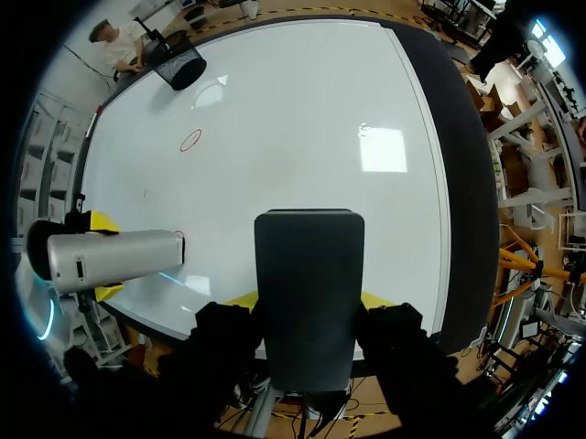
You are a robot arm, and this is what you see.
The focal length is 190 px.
<question>Range to point column 420, row 176?</question>
<answer>I'd say 8 inches.</answer>
<question>How far from the camera would you say the eraser @ column 309, row 265 is?</question>
<answer>Roughly 3 inches.</answer>
<question>Is point column 162, row 322 more remote from the camera than point column 261, row 285?</question>
<answer>yes</answer>
<question>If I'm looking through this camera, how far away is point column 388, row 123?</question>
<answer>Looks like 8 inches.</answer>
<question>In this picture, how far from the camera is point column 180, row 255?</question>
<answer>That's 9 inches.</answer>
<question>Please tell me the depth of point column 439, row 290 as seen from the camera.</question>
<answer>The depth is 8 inches.</answer>
<question>How distant is point column 261, row 285 from point column 453, row 123?</question>
<answer>Roughly 13 inches.</answer>
